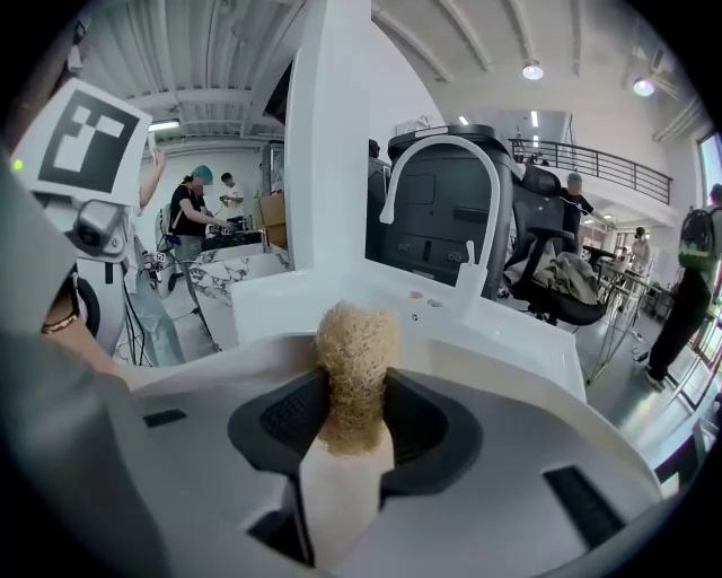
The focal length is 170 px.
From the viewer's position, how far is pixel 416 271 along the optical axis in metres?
0.73

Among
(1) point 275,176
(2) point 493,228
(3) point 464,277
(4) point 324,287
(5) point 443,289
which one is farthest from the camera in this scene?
(1) point 275,176

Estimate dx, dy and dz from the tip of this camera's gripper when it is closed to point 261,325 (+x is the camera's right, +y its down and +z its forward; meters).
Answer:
(-0.185, 0.029, 0.200)

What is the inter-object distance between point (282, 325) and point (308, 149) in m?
0.54

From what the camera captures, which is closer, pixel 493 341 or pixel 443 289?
pixel 493 341

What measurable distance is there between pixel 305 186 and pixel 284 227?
1.11 metres

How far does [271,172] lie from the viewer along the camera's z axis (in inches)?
72.43

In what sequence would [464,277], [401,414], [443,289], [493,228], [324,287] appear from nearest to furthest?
[401,414] → [493,228] → [464,277] → [443,289] → [324,287]

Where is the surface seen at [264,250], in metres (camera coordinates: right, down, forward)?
(-0.545, -0.200, 0.915)

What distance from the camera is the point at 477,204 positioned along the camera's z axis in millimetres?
497

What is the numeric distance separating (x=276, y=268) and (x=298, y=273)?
0.34m

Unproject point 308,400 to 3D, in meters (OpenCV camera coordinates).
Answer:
(-0.025, 0.058, 0.074)

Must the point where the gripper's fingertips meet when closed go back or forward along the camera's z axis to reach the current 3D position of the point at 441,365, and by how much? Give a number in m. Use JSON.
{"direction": "forward", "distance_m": 0.031}

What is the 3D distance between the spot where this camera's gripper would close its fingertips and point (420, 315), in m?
0.33

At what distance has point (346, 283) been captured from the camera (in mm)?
566

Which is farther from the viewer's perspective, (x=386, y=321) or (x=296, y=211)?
(x=296, y=211)

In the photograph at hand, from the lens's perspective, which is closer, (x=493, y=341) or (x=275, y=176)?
(x=493, y=341)

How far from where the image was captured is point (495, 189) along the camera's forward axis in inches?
9.00

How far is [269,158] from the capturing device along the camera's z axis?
1.76m

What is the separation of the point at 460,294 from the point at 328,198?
493mm

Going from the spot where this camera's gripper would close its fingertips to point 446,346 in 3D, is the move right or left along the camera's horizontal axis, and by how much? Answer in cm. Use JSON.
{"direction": "right", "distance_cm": 8.7}

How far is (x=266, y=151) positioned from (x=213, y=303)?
223.5 centimetres

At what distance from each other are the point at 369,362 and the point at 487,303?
1.297 ft

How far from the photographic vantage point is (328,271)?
0.58 meters

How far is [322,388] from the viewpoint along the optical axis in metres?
0.08

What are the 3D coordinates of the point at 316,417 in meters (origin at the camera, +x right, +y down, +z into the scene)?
(-0.023, 0.074, 0.080)

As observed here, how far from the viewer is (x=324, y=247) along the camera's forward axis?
594mm
